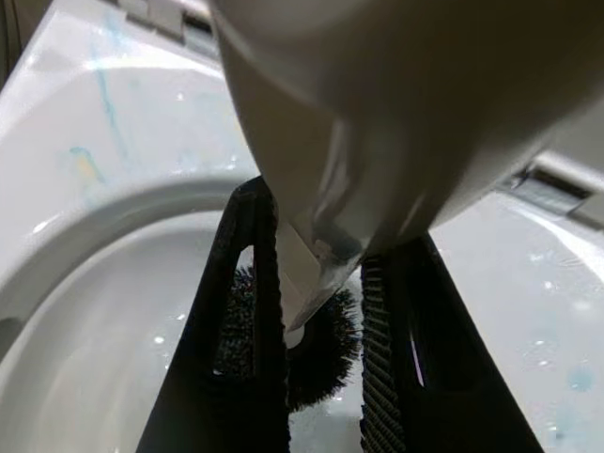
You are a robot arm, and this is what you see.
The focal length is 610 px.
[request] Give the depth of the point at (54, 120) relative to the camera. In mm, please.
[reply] roughly 336 mm
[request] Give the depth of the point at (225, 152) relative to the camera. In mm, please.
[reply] roughly 337 mm
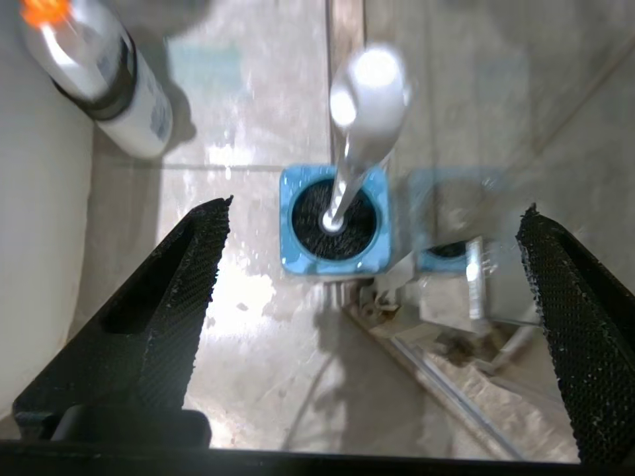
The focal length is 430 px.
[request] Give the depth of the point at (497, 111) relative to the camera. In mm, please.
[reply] roughly 592 mm
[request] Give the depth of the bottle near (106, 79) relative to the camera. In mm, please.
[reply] roughly 371 mm
